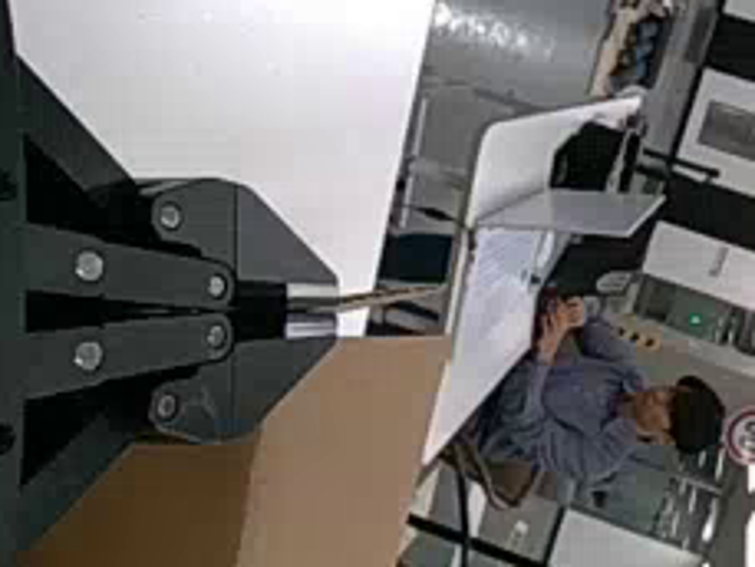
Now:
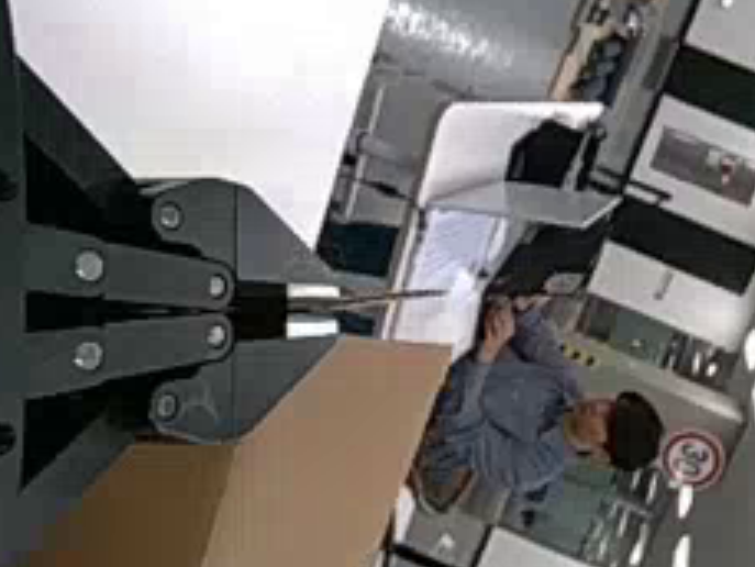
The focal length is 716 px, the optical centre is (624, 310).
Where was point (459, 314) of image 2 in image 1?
[516, 319]
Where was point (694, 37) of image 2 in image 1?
[732, 7]
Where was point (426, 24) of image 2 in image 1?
[465, 29]
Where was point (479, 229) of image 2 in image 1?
[528, 239]
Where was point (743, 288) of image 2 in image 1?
out of view
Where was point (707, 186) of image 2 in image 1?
out of view
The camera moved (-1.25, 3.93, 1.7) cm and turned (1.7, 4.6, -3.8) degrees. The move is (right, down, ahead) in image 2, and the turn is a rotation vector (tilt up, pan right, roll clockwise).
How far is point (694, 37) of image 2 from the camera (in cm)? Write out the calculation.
Match in image 1: (732, 7)
Lens distortion: small
With the camera's turn undone = (732, 7) rotated by (-1.7, -4.6, 3.8) degrees = (692, 40)
Shift in y = 40 − 37 = 3 px, too small to triangulate
Depth ≈ 991.0 cm
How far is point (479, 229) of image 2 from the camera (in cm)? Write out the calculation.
Match in image 1: (528, 239)
Lens distortion: small
With the camera's turn undone = (528, 239) rotated by (-1.7, -4.6, 3.8) degrees = (473, 251)
Shift in y = 251 − 229 = 22 px
Pixels from centre = 251 − 310 = -59 px
Depth = (focal length × move down − pixels from centre × move ahead) ÷ shift = (716 × 3.93 − (-59) × 1.7) ÷ 22 = (2813.88 − (-100.3)) ÷ 22 = 2914.18 ÷ 22 = 132.5 cm
